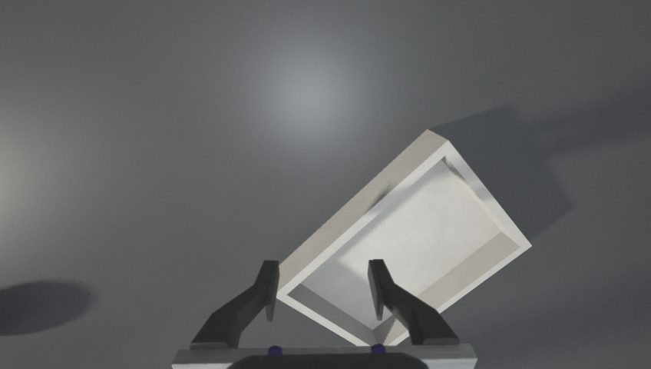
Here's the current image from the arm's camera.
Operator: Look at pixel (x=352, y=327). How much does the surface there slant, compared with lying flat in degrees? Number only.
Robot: 90
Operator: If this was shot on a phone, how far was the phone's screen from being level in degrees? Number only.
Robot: 26
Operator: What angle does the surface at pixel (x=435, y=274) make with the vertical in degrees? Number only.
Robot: 90
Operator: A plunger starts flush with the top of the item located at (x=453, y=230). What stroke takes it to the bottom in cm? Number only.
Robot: 1.9
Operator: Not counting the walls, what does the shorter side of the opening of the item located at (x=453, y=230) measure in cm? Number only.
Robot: 10.0
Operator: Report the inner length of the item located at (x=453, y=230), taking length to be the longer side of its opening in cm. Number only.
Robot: 13.4
